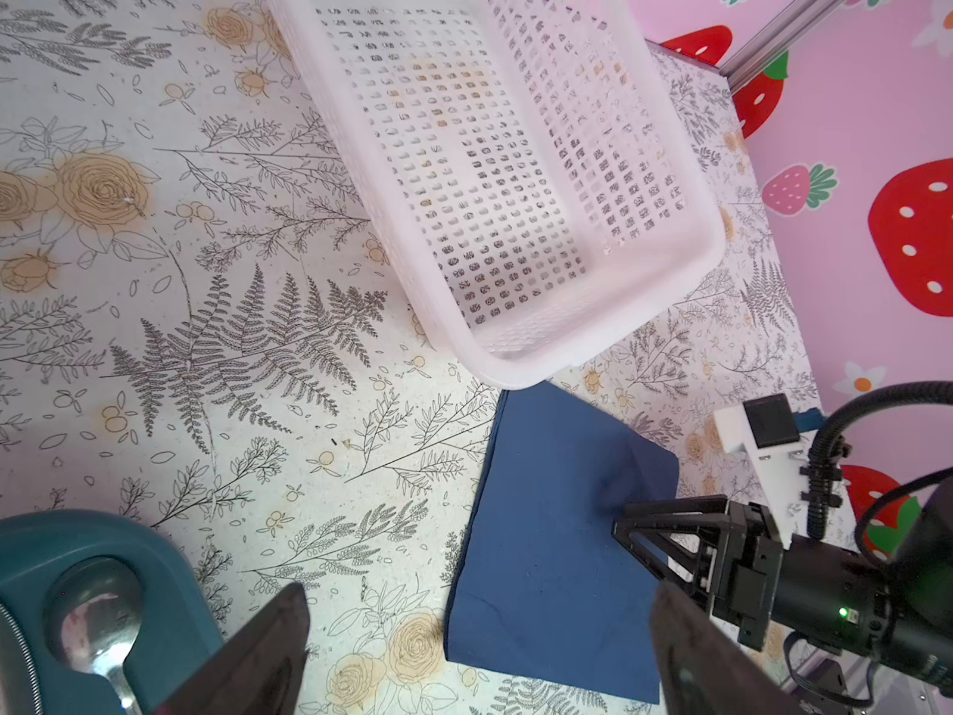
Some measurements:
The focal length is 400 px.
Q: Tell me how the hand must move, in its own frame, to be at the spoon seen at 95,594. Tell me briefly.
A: It's 185mm left, 86mm down and 69mm forward.
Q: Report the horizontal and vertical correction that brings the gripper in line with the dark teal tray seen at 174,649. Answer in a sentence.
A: Move 154mm left and 118mm down to align with the dark teal tray seen at 174,649.
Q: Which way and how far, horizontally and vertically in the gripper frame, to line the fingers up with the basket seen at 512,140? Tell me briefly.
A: Move the gripper 34mm right and 104mm up.
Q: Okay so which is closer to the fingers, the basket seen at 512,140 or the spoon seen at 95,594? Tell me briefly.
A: The answer is the spoon.
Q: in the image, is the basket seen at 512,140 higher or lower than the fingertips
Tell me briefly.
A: The basket seen at 512,140 is higher in the image.
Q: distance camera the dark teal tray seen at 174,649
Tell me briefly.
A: 202mm, roughly.
